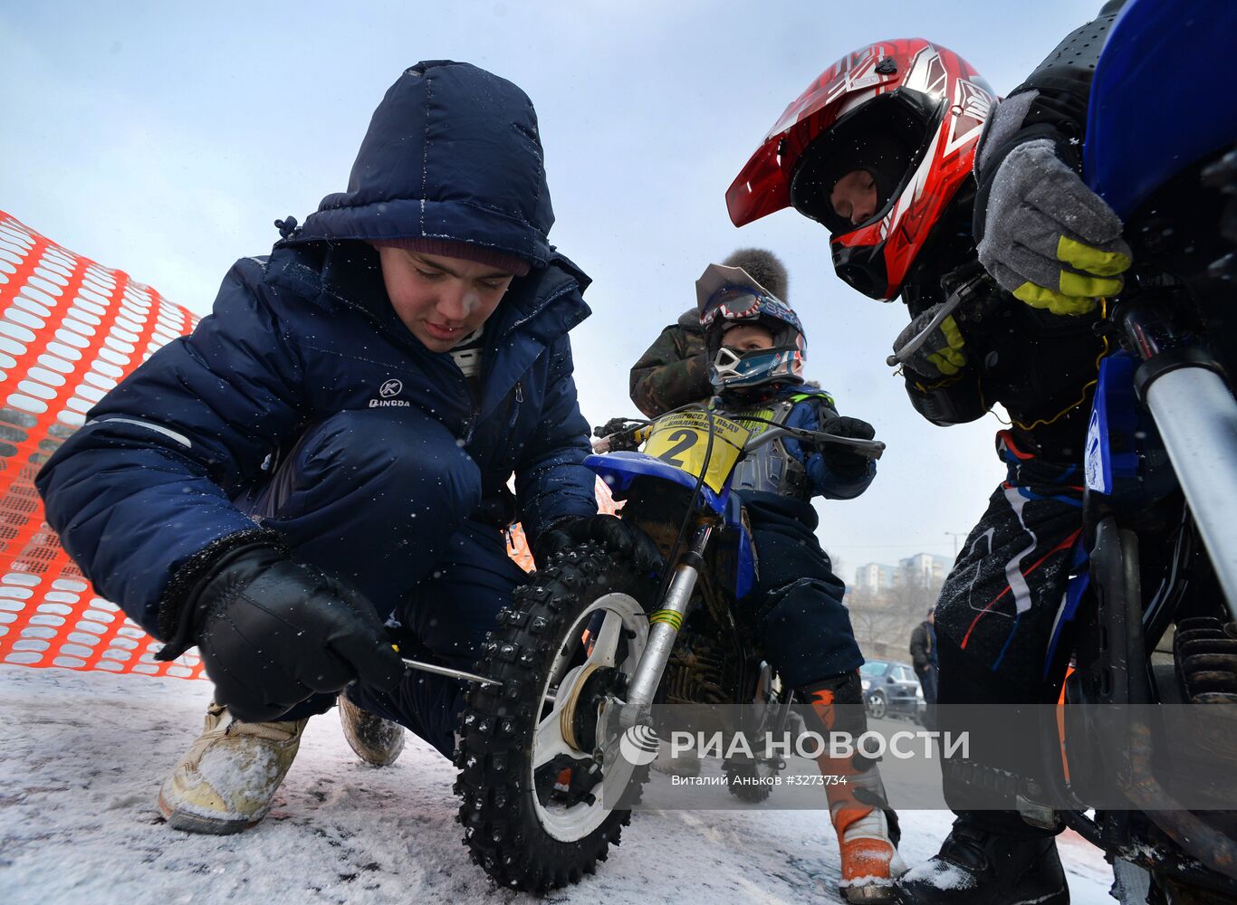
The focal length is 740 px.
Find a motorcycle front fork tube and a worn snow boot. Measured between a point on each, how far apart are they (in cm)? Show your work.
Motorcycle front fork tube: pixel (663, 632), depth ≈ 91.8 cm
Worn snow boot: pixel (229, 774), depth ≈ 80.3 cm
Offset in the image plane ≈ 49.5 cm
Depth offset = 91.8 - 80.3 = 11.5 cm
Total distance = √(offset in the image plane² + depth offset²) = √(49.5² + 11.5²) = 50.8 cm
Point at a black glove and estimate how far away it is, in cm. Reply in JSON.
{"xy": [282, 634], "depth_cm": 64.1}
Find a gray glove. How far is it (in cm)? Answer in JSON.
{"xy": [1050, 233], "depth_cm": 63.5}
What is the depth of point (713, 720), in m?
1.202
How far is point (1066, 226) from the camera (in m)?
0.619
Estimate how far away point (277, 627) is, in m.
0.641
